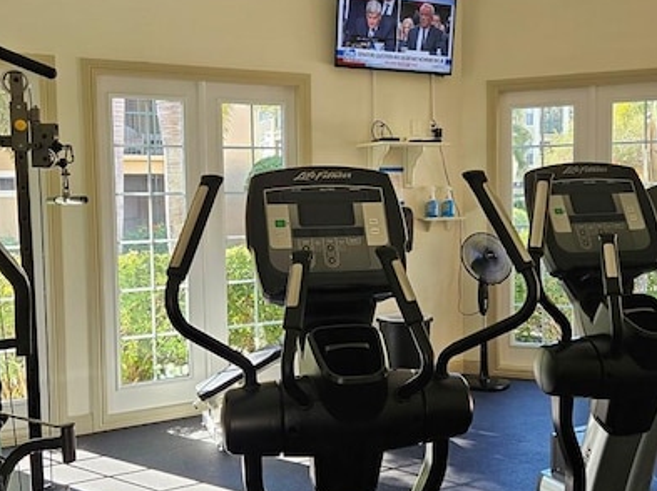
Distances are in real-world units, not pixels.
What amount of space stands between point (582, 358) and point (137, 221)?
316 centimetres

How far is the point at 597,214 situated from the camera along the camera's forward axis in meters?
2.28

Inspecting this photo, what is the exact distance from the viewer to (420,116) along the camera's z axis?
540 centimetres

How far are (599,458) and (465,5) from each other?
12.9 feet

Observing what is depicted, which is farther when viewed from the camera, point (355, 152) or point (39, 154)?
point (355, 152)

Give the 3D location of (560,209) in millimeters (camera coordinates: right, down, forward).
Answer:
(722, -112, 2271)

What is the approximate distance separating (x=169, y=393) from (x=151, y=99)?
187 centimetres

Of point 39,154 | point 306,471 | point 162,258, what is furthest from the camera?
point 162,258

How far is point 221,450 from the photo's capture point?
4206 mm

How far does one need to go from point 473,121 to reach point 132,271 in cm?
270

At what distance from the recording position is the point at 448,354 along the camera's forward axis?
1.77 m

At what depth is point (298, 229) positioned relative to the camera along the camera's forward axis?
71.0 inches

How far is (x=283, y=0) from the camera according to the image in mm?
4891

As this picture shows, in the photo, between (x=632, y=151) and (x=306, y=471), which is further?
(x=632, y=151)

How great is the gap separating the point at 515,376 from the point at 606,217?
3.40 meters

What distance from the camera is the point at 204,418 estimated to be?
15.2ft

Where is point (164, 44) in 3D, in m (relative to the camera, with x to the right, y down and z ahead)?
(-1.01, -1.25, 4.54)

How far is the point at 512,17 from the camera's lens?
5.29m

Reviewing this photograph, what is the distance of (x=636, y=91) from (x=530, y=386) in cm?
220

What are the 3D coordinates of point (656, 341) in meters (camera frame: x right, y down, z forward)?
(0.93, 0.27, 2.08)

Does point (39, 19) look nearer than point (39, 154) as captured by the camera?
No

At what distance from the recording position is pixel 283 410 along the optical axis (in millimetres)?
1655

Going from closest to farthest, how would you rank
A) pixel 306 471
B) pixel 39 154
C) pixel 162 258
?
pixel 39 154 < pixel 306 471 < pixel 162 258
